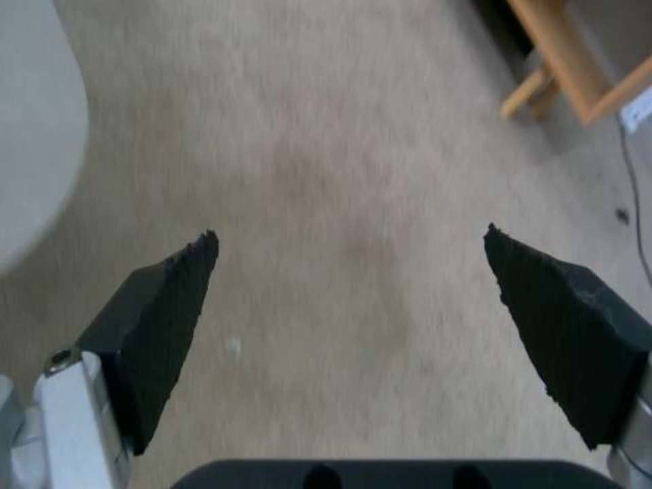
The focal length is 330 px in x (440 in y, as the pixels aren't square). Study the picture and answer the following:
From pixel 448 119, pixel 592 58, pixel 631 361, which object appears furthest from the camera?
pixel 592 58

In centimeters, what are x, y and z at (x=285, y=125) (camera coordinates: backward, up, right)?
(-55.4, 14.9, -6.8)

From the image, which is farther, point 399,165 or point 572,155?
point 572,155

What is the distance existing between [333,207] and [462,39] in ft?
2.289

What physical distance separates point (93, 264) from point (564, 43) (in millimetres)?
1088

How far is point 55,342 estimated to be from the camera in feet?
1.076

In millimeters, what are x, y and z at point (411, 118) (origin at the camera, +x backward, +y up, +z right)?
(-717, 206, 184)

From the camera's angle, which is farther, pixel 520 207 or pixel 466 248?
pixel 520 207

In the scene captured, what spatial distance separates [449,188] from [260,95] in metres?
0.406

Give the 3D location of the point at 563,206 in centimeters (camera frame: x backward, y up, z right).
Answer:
(-88.6, 7.8, 64.0)

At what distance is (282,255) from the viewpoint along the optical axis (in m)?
0.469

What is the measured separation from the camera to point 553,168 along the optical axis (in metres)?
0.937

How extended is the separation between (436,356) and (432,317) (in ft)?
0.163

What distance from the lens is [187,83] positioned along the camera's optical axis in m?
0.499

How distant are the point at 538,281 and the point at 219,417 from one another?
1.164ft

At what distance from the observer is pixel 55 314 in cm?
33.6

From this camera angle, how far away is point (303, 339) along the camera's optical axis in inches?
17.36

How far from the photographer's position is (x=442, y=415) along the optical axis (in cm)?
49.7

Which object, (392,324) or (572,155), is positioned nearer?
(392,324)

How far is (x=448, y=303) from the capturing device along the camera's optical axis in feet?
1.902

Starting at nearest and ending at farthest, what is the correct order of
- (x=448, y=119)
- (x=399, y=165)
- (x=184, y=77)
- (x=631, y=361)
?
(x=631, y=361) → (x=184, y=77) → (x=399, y=165) → (x=448, y=119)

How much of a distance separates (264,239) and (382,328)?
0.663 feet

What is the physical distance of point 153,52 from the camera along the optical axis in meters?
0.491
